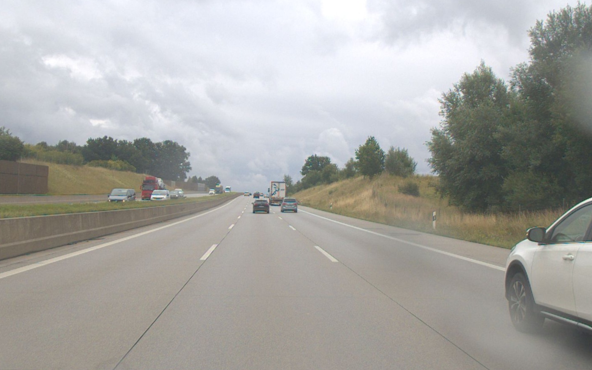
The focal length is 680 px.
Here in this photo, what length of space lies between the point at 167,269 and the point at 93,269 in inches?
61.6

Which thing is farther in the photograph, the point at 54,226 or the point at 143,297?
the point at 54,226

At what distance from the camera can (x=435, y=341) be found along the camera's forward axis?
7591 mm

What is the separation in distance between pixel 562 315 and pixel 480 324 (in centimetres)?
156

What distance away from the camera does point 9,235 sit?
57.1 feet

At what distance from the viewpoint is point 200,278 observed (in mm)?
13348

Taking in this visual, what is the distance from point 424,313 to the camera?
959 centimetres

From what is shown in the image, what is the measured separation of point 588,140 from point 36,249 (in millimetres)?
29642

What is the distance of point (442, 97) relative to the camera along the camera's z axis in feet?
201

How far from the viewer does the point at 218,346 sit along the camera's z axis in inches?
282

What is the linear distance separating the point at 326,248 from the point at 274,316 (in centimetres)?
1341

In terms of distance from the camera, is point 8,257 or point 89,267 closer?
point 89,267

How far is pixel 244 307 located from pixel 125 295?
2150mm

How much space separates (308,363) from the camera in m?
6.48

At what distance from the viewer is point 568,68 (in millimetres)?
44249

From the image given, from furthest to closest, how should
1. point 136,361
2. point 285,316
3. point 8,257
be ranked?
point 8,257
point 285,316
point 136,361

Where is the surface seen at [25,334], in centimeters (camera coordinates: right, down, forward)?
(-305, 160, 758)

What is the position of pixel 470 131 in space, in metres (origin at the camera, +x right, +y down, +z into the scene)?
(13.81, -4.06, 54.47)

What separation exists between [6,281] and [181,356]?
7.06 m

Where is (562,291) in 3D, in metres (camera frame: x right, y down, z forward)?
(2.88, 1.10, 7.46)

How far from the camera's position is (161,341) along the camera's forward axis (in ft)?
24.2

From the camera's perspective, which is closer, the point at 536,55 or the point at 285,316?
the point at 285,316

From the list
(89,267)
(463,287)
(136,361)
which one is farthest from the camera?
(89,267)
